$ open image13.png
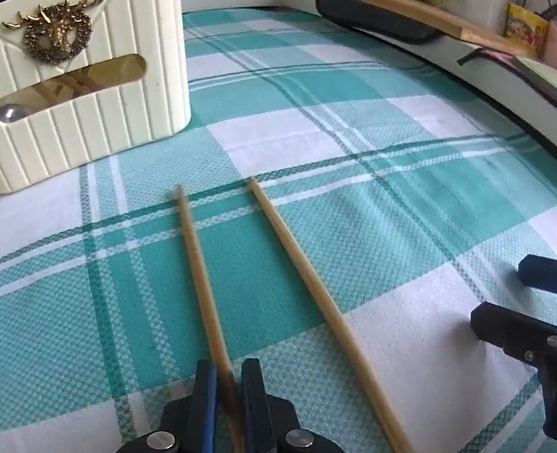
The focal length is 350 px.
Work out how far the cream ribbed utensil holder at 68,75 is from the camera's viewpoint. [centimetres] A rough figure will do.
17 cm
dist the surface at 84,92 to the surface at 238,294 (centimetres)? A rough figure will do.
15 cm
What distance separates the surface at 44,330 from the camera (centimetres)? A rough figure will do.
12 cm
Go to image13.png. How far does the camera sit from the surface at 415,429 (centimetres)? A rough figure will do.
11 cm
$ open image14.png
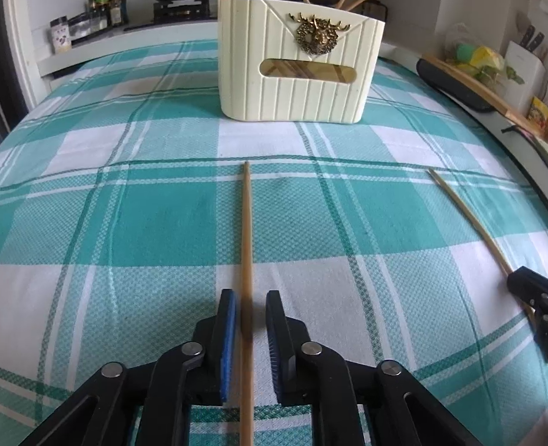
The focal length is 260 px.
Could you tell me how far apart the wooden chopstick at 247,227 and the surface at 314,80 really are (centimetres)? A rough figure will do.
17 cm
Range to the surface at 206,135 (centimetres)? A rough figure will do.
22 cm
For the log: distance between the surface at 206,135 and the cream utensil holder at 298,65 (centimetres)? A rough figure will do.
11 cm
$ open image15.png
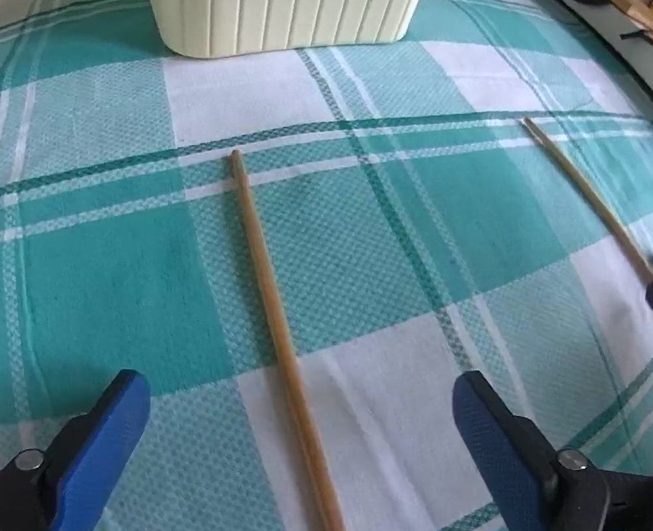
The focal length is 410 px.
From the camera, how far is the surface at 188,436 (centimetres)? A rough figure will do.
11 cm
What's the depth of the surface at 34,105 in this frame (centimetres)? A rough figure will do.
16 cm
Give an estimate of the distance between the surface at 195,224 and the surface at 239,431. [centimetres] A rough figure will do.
8 cm
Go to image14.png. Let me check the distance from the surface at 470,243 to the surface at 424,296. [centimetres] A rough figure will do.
9 cm
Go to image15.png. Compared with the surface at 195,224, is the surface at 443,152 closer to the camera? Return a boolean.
false
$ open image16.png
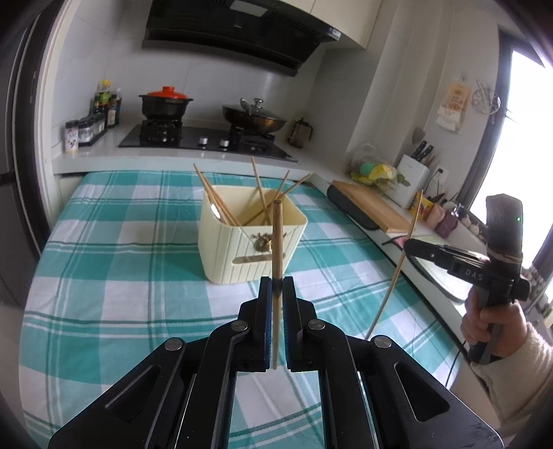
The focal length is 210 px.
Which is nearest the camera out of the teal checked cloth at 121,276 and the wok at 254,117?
the teal checked cloth
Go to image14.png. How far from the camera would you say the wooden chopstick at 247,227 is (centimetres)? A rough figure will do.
16 cm
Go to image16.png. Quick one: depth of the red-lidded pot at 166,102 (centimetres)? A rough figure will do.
65 cm
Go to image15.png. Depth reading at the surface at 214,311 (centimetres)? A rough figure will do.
13 cm
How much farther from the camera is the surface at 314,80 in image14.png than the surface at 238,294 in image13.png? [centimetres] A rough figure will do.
8 cm
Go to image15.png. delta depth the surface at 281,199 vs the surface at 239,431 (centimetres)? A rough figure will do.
4 cm
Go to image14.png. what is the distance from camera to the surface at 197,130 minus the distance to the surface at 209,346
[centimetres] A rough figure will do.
15 cm
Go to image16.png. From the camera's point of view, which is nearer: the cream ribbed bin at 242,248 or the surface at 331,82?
the cream ribbed bin at 242,248
